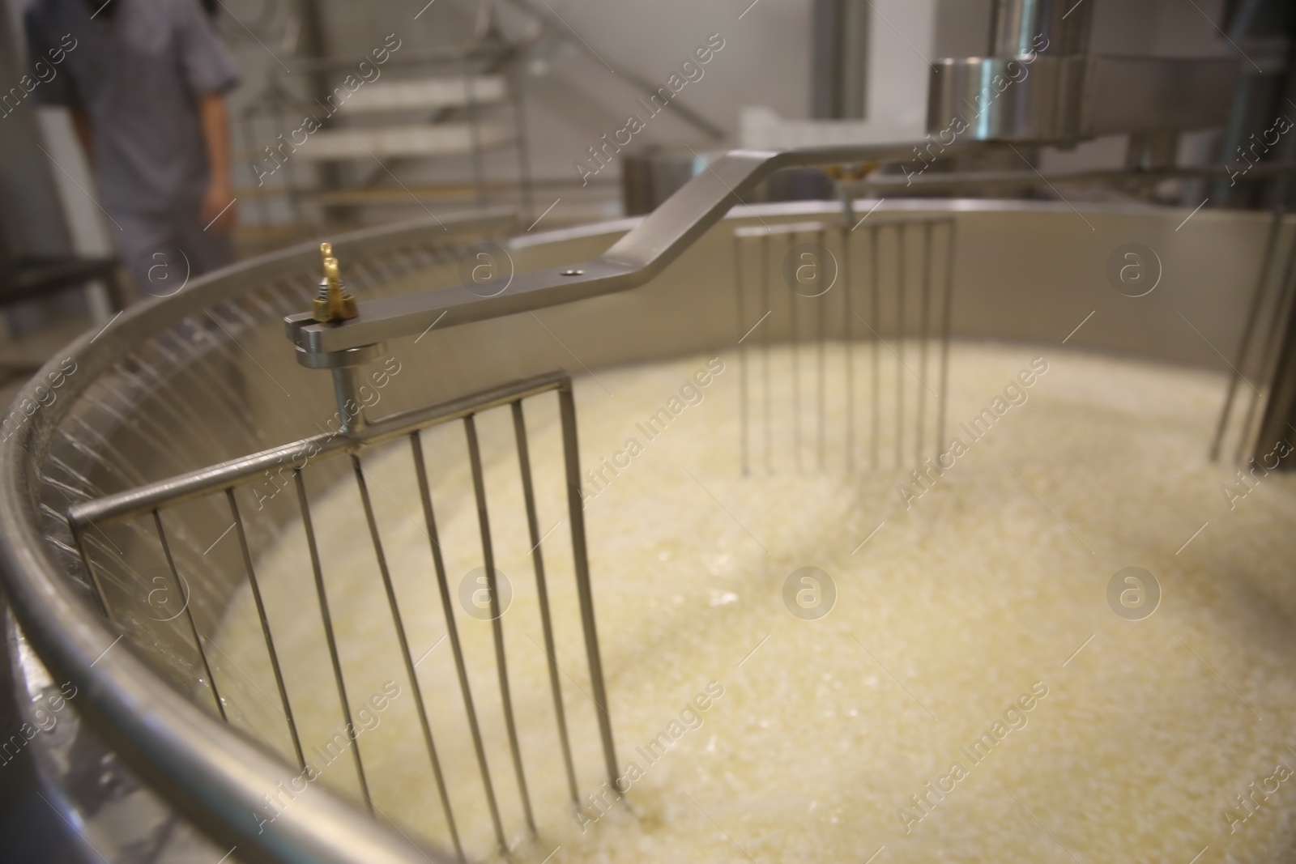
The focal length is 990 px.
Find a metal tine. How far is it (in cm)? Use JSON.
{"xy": [496, 617], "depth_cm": 55.5}
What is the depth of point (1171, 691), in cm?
73.9
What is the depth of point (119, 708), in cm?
30.4
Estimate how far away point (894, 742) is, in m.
0.704
